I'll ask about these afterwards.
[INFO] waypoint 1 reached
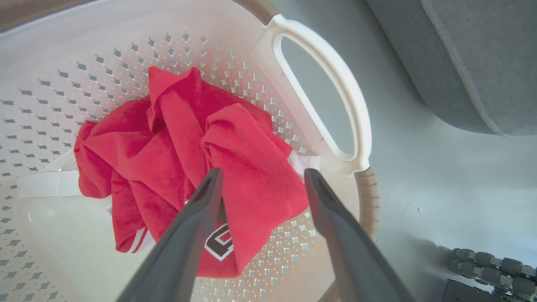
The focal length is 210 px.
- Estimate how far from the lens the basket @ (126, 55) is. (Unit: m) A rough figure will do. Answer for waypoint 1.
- 0.15 metres.
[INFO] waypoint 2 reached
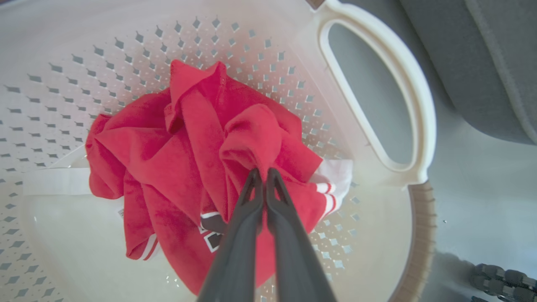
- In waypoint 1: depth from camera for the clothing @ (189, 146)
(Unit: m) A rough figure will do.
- 0.13 metres.
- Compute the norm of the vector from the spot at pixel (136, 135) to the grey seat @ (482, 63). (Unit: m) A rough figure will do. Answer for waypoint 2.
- 0.36 metres.
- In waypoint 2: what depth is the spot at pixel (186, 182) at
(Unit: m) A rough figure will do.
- 0.13 metres.
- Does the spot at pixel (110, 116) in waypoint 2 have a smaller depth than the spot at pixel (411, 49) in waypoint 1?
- Yes.
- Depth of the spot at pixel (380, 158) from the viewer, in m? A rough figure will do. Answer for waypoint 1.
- 0.31 metres.
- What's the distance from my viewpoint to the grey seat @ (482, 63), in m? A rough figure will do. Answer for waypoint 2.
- 0.23 metres.
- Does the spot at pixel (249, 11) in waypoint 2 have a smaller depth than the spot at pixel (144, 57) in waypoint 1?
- Yes.
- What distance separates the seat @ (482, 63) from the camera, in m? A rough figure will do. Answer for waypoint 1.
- 0.22 metres.
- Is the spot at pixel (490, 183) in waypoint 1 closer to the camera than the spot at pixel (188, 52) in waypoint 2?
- No.
